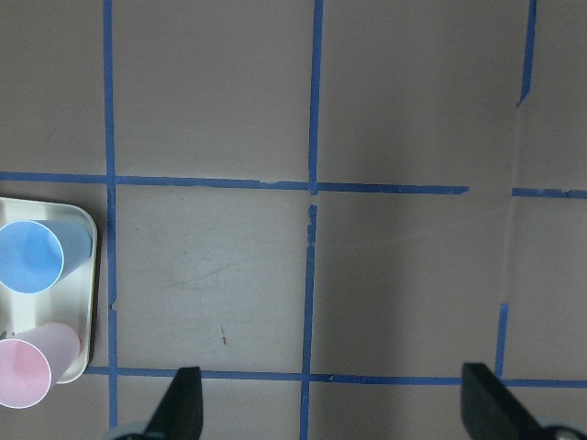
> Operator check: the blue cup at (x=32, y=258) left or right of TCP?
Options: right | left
left
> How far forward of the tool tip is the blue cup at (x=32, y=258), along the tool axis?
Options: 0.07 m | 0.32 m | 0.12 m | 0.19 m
0.32 m
